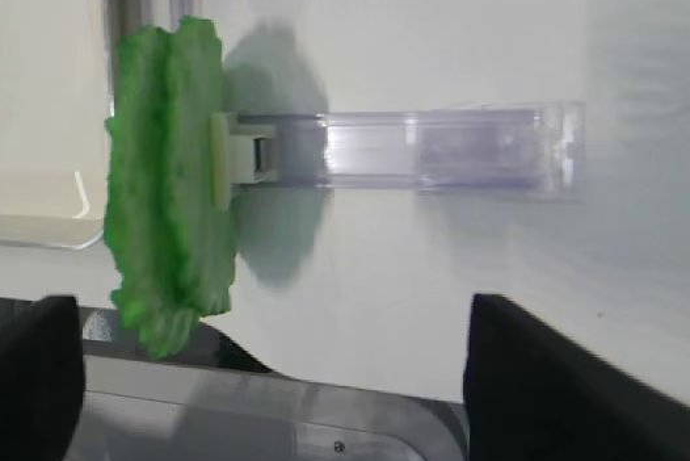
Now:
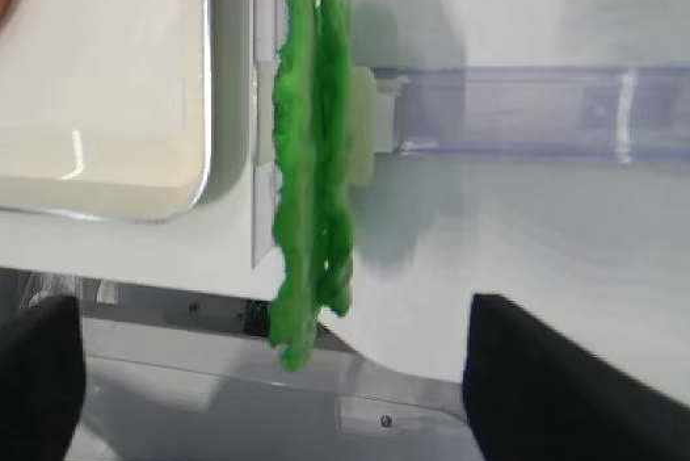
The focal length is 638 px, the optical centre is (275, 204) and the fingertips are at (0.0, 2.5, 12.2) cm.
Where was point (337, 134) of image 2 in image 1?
[167, 164]
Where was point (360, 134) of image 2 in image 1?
[219, 168]
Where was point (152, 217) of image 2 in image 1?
[73, 244]
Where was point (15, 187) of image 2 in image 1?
out of view
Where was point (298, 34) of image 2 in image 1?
[125, 89]
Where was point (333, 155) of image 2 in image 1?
[163, 181]
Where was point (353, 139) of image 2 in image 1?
[188, 169]
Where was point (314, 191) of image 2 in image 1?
[149, 208]
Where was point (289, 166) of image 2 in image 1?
[112, 186]
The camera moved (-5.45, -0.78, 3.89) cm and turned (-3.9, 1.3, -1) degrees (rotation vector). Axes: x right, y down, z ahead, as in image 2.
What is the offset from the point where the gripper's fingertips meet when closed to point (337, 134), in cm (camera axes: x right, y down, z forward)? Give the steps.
In image 1: (167, 164)
Lens distortion: small
Without the rotation = (167, 164) rotated by (3.9, -1.3, 1) degrees = (152, 118)
Disparity in x = 152 - 337 = -185 px
Pixels from centre = 152 - 275 = -123 px
Depth = (focal length * move right - pixels from centre * move ahead) / disparity = (638 * (-5.45) - (-123) * 3.89) / (-185) = (-3477.1 - (-478.47)) / (-185) = -2998.63 / (-185) = 16.2 cm
Right of the camera = (x - centre x) * depth / focal length = (337 - 275) * 16.2 / 638 = 1.6 cm
Down from the camera = (y - centre y) * depth / focal length = (134 - 204) * 16.2 / 638 = -1.8 cm
From the fingertips = (right, down, depth) - fingertips = (1.6, -1.8, 16.2) - (0.0, 2.5, 12.2) = (1.6, -4.3, 4.0) cm
Between the fingers? no
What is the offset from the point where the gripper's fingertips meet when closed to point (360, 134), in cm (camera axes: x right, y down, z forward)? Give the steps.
In image 1: (219, 168)
Lens distortion: small
Without the rotation = (219, 168) rotated by (3.9, -1.3, 1) degrees = (205, 123)
Disparity in x = 205 - 360 = -155 px
Pixels from centre = 205 - 275 = -70 px
Depth = (focal length * move right - pixels from centre * move ahead) / disparity = (638 * (-5.45) - (-70) * 3.89) / (-155) = (-3477.1 - (-272.3)) / (-155) = -3204.8 / (-155) = 20.7 cm
Right of the camera = (x - centre x) * depth / focal length = (360 - 275) * 20.7 / 638 = 2.8 cm
Down from the camera = (y - centre y) * depth / focal length = (134 - 204) * 20.7 / 638 = -2.3 cm
From the fingertips = (right, down, depth) - fingertips = (2.8, -2.3, 20.7) - (0.0, 2.5, 12.2) = (2.8, -4.8, 8.5) cm
Between the fingers? no
